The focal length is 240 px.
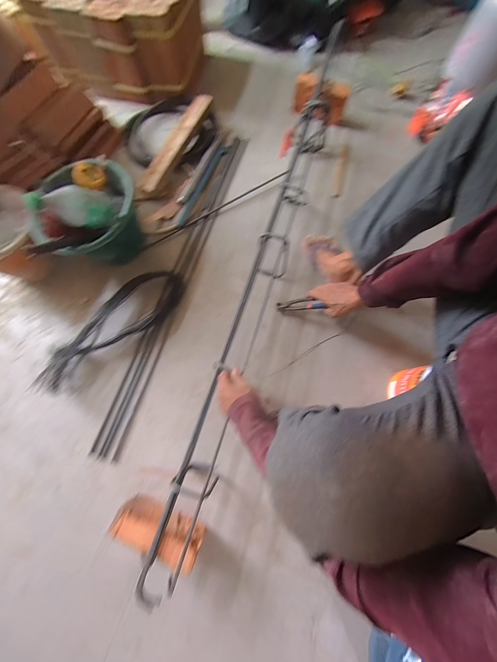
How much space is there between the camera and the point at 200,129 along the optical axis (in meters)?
0.91

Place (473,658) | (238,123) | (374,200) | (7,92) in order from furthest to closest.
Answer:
(238,123) → (7,92) → (374,200) → (473,658)

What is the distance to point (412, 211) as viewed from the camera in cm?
45.5

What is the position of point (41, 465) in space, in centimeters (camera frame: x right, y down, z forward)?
(-53.8, 35.0, 63.0)

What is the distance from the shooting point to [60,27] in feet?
2.46

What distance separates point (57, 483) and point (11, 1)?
151.1cm

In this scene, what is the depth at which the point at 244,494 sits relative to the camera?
1.983 feet

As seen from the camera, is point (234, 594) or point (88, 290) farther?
point (88, 290)

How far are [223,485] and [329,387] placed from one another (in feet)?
1.22

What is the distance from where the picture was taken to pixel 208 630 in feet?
1.75

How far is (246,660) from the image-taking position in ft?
1.68

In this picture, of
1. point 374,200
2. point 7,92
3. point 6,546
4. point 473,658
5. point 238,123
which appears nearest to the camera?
point 473,658

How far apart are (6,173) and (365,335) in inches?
45.95

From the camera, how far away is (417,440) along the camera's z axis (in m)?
0.22

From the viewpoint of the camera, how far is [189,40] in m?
0.80

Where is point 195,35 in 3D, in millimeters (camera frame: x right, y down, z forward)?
(-184, -1032, 846)

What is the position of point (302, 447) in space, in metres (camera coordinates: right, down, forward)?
(0.044, 0.095, 0.198)

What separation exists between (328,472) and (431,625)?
14.1 cm

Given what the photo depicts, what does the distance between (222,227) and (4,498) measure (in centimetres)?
95.9

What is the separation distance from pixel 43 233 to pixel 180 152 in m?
0.55

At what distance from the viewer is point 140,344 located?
0.69 metres

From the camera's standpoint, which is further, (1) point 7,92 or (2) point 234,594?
(1) point 7,92

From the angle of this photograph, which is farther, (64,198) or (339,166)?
(339,166)
